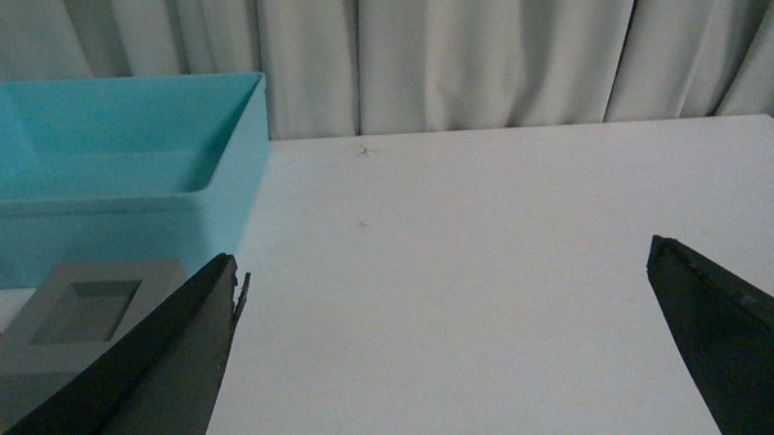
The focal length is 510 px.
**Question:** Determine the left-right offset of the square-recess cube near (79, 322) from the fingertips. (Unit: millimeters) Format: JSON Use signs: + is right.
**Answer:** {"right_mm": -210}

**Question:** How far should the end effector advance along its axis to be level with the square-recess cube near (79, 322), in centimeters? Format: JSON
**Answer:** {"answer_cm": 15.7}

